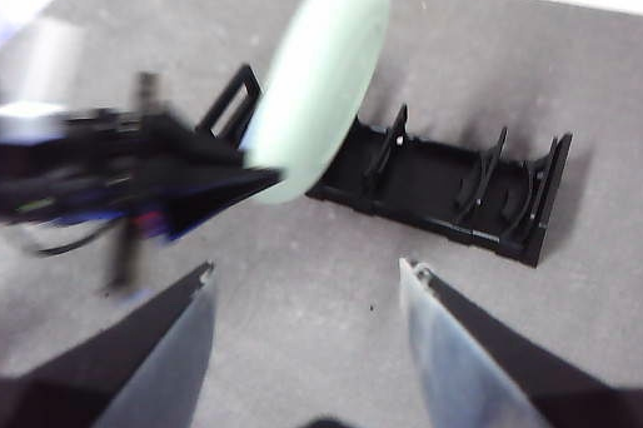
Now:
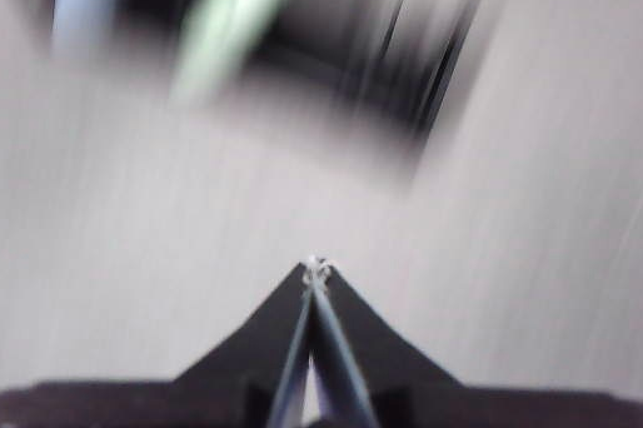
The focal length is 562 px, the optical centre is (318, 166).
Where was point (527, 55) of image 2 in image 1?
[636, 166]
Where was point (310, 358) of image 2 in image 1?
on the gripper
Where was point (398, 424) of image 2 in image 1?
on the gripper
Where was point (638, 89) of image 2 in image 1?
out of view
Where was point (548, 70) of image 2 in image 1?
out of view
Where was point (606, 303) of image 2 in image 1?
out of view
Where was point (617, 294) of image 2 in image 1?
out of view
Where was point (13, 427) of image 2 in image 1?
on the gripper
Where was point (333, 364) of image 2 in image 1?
on the gripper
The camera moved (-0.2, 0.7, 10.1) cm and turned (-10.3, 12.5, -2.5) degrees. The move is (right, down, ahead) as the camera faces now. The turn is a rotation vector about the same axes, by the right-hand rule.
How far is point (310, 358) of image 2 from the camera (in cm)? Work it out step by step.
Same point in image 1: it moves with the camera, so can't triangulate
Estimated depth ~ 12.8 cm
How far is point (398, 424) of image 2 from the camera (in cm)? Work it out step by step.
Same point in image 1: it moves with the camera, so can't triangulate
Estimated depth ~ 6.2 cm
